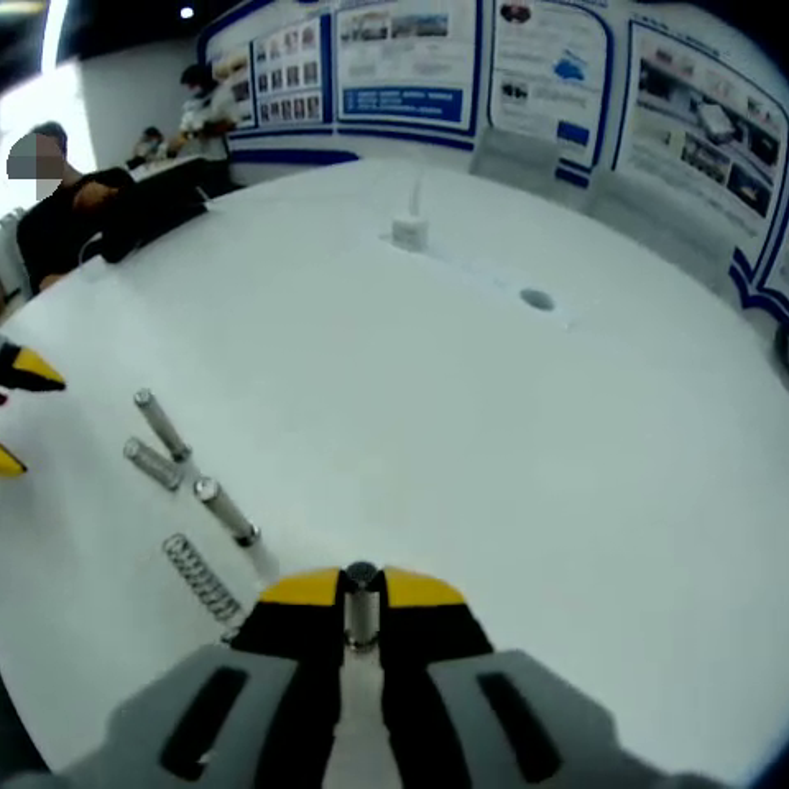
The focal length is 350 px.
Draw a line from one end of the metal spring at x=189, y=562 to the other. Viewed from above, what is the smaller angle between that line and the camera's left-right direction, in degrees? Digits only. 38
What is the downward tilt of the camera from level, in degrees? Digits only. 48
